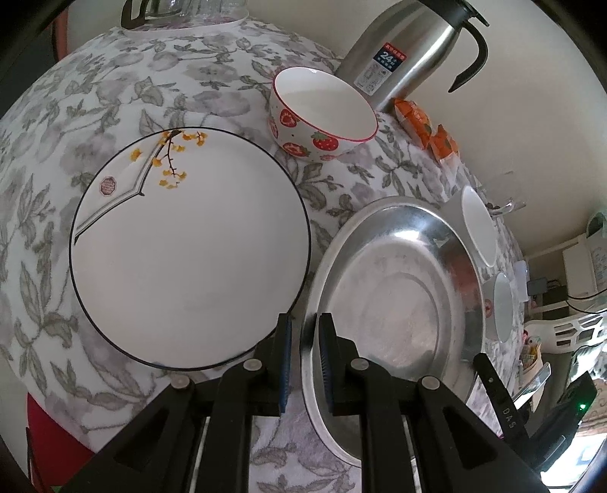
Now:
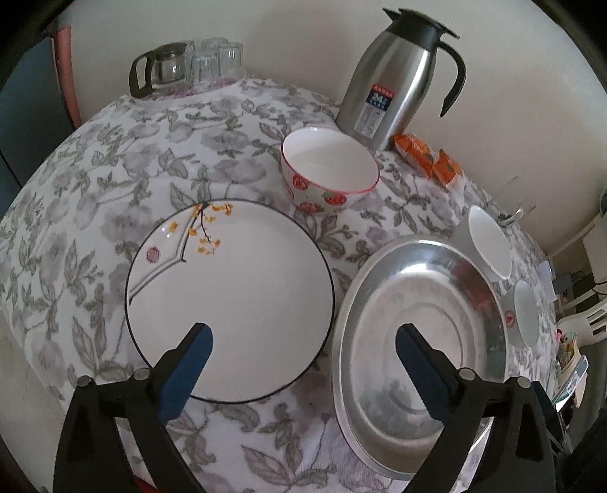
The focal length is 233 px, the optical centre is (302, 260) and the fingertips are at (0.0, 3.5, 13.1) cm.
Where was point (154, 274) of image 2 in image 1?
[106, 209]
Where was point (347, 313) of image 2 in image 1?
[327, 269]
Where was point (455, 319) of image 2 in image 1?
[436, 297]
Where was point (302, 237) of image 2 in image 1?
[281, 177]
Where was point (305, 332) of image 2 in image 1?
[273, 289]
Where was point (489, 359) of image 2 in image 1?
[465, 346]
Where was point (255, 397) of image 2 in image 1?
[208, 364]
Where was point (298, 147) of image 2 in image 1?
[292, 85]
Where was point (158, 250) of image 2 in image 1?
[114, 181]
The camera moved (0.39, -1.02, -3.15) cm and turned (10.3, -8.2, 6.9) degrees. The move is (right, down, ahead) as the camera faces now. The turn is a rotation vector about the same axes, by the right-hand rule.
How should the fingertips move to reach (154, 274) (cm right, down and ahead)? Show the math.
Same point in image 1: (106, 209)
Lens distortion: too large to triangulate
Estimated depth ≈ 18.6 cm
Right of the camera ≈ -13.9 cm
Down from the camera ≈ 1.3 cm
From the fingertips = (right, down, depth) - fingertips = (-13.9, 1.3, 18.6) - (0.0, 3.5, 13.1) = (-13.9, -2.2, 5.5) cm
Is that point where the fingertips would close? no
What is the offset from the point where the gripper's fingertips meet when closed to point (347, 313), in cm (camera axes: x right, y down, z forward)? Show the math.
Same point in image 1: (327, 269)
Lens distortion: small
With the camera's turn undone = (327, 269) rotated by (-10.3, 8.2, -6.9) degrees = (366, 307)
Parallax in x = 366 - 347 = 19 px
Pixels from centre = 366 - 302 = 64 px
Depth = (focal length × move right - pixels from centre × move ahead) / parallax = (233 × 0.39 - 64 × (-3.15)) / 19 = (90.87 - (-201.6)) / 19 = 292.47 / 19 = 15.4 cm
Right of the camera = (x - centre x) × depth / focal length = (347 - 302) × 15.4 / 233 = 3.0 cm
Down from the camera = (y - centre y) × depth / focal length = (313 - 260) × 15.4 / 233 = 3.5 cm
From the fingertips = (right, down, depth) - fingertips = (3.0, 3.5, 15.4) - (0.0, 3.5, 13.1) = (3.0, 0.0, 2.3) cm
Is that point where the fingertips would close? no
